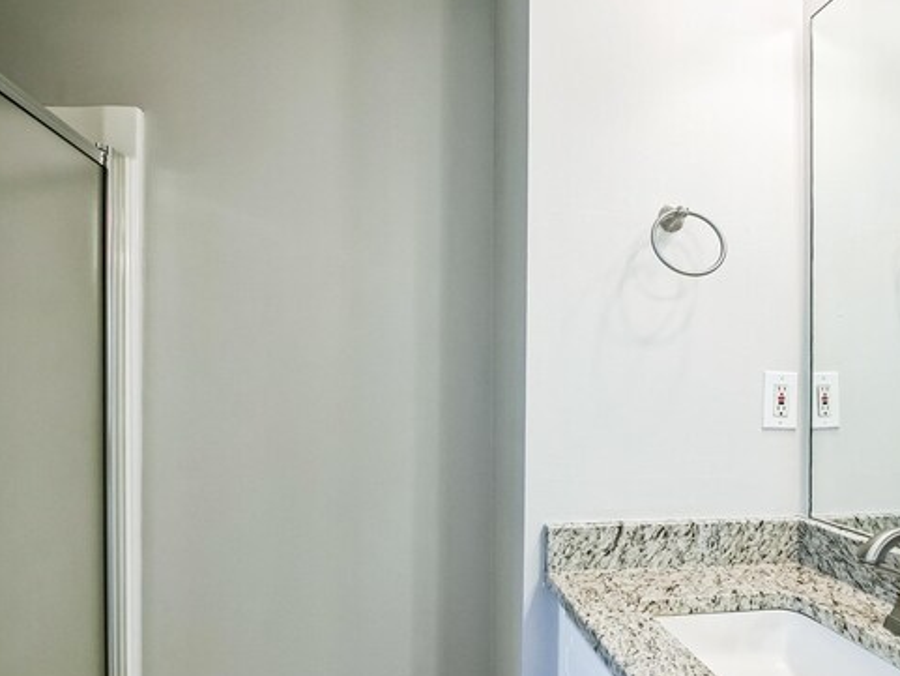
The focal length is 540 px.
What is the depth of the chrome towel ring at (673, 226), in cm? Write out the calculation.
Endpoints: (649, 241), (726, 241)
Physical size ~ 16.4 cm
Size in pixels = 726 - 649 = 77 px
Distance from the camera = focal length * physical size / size in pixels = 540 * 16.4 / 77 = 115.0 cm
